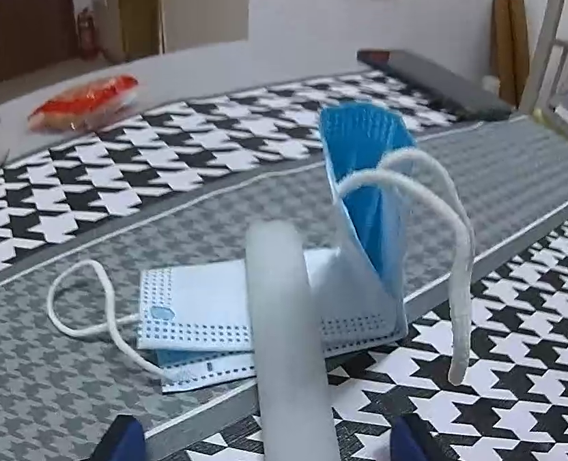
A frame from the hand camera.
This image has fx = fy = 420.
**Question:** how far away is pixel (422, 315) from the camera in this shot
[centimeters] No need to be exact. Leave out the unit.
**Answer:** 16

**Question:** depth of the white foam strip at pixel (291, 374)
[centimeters] No need to be exact. Leave out the unit.
**Answer:** 13

**Question:** In terms of distance to the camera, which is greater: pixel (1, 138) or the blue face masks at pixel (195, 319)?
**Answer:** pixel (1, 138)

**Question:** Need depth of pixel (565, 61) from the camera. [centimeters] No need to be exact. Leave out the unit.
**Answer:** 116

**Question:** Pick the farther one: pixel (116, 211) or pixel (134, 380).
**Answer:** pixel (116, 211)

**Question:** how far apart pixel (73, 379) and the blue face masks at pixel (195, 319)
[centimeters] No need to be exact. Leave out the unit.
**Answer:** 5

